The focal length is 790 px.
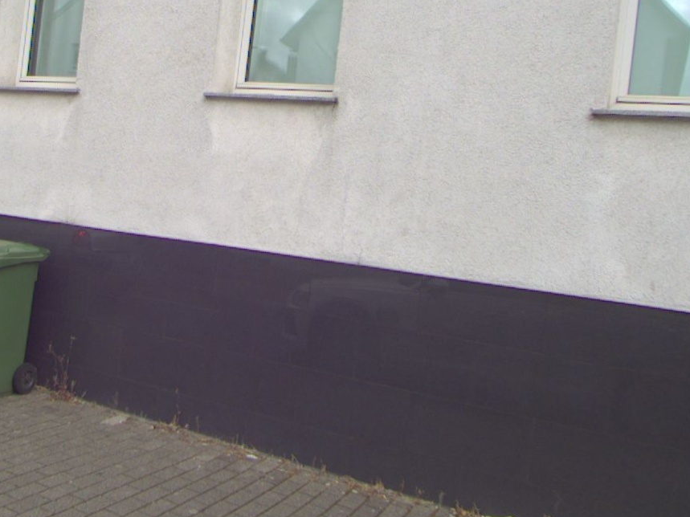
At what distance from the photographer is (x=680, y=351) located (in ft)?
12.7

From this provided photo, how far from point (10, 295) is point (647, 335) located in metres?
3.44

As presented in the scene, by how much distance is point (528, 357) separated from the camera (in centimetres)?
405

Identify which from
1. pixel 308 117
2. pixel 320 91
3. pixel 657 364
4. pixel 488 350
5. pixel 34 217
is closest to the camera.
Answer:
pixel 657 364

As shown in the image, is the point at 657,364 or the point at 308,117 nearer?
the point at 657,364

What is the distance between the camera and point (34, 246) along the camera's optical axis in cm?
504

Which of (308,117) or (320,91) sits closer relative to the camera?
(308,117)

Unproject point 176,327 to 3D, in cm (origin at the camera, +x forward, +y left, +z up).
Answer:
(468, 101, -40)

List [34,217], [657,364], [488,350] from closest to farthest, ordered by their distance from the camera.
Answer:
[657,364], [488,350], [34,217]

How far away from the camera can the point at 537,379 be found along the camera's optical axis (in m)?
4.05

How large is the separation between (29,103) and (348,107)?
7.54 ft

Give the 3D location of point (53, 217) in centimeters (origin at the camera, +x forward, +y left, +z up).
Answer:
(503, 194, 26)

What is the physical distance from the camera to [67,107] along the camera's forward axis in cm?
502

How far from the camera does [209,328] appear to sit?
4606mm

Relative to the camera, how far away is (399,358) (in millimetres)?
4268

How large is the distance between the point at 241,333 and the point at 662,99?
2424 mm

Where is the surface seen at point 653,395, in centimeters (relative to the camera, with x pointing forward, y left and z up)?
(389, -133, -58)

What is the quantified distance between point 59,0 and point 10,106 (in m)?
0.84

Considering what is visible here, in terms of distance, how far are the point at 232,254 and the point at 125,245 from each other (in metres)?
0.78

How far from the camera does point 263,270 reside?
452 centimetres

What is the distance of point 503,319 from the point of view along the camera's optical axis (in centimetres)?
408

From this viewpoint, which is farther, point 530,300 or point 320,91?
point 320,91

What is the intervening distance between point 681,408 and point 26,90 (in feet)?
13.6
